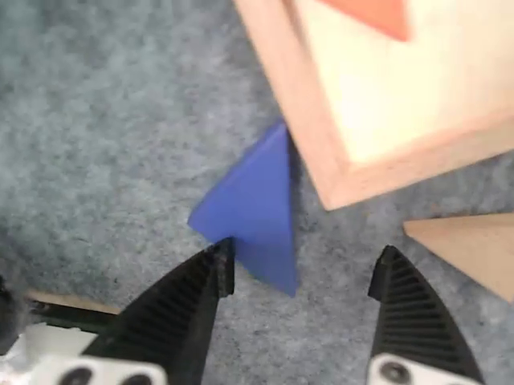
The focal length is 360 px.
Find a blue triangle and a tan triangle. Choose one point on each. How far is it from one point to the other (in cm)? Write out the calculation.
Blue triangle: pixel (246, 208), depth ≈ 11.5 cm
Tan triangle: pixel (475, 244), depth ≈ 12.2 cm
Difference across the image ≈ 7.7 cm
Depth difference = 12.2 - 11.5 = 0.7 cm
Total distance = √(difference across the image² + depth difference²) = √(7.7² + 0.7²) = 7.7 cm
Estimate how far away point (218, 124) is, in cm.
10.8
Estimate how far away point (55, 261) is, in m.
0.14
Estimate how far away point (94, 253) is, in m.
0.14
